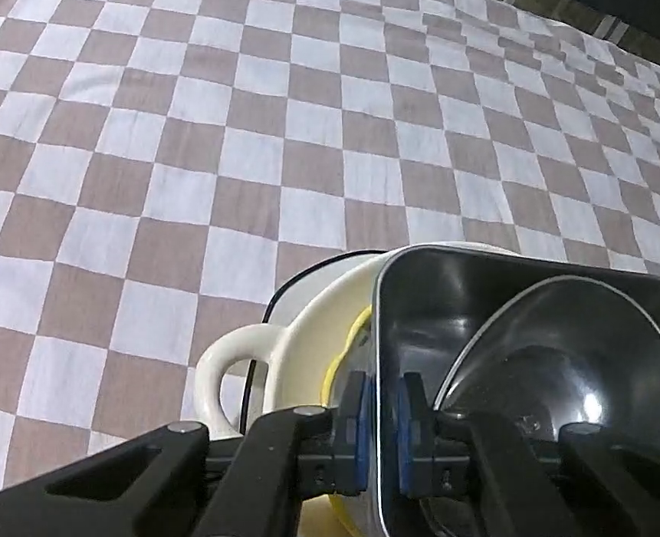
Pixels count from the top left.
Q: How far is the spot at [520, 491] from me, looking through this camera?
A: ~7.4 cm
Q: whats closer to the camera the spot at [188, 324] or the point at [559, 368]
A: the point at [559, 368]
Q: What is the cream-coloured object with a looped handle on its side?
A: It is a round pot or bowl with other dishes stacked inside it.
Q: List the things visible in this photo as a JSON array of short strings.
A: ["checkered tablecloth", "cream pot with a handle", "rectangular metal container", "round shiny bowl", "yellow-rimmed dish", "black-rimmed white dish", "black gripper"]
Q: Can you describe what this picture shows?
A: A black gripper holds the edge of a rectangular metal container stacked with other dishes on a checkered cloth.
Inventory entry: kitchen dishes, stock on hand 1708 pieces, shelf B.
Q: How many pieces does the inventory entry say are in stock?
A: 1708 pieces
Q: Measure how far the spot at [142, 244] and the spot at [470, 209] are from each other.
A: ~20.8 cm
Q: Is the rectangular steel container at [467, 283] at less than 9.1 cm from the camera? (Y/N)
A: N
